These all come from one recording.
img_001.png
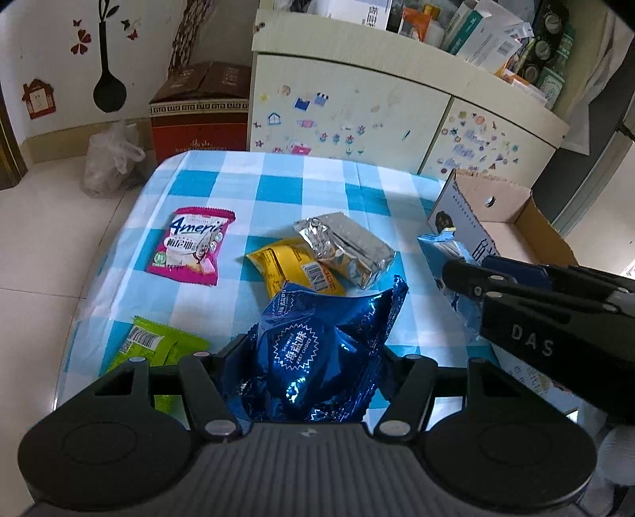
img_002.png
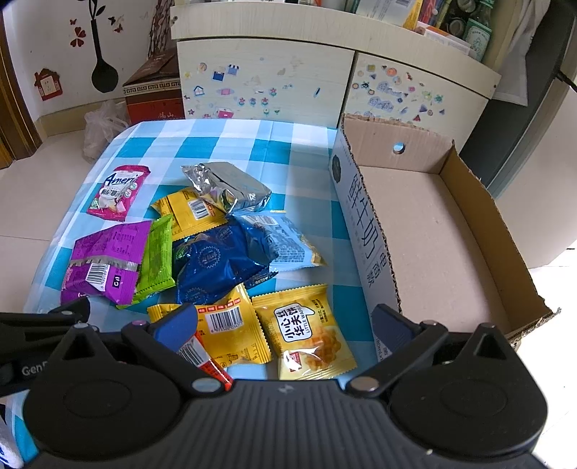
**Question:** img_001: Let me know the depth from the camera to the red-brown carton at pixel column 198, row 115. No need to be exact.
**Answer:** The camera is 49 cm from the red-brown carton at pixel column 198, row 115.

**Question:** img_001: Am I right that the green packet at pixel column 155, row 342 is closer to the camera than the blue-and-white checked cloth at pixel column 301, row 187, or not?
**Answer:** Yes.

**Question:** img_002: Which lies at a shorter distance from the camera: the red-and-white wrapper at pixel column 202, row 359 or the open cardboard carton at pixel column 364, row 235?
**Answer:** The red-and-white wrapper, I think.

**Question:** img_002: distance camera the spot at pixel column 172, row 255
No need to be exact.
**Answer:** It's about 24 cm away.

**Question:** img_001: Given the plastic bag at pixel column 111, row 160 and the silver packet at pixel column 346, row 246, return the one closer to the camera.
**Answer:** The silver packet, I think.

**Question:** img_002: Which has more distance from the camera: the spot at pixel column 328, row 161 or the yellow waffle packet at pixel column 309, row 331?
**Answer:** My answer is the spot at pixel column 328, row 161.

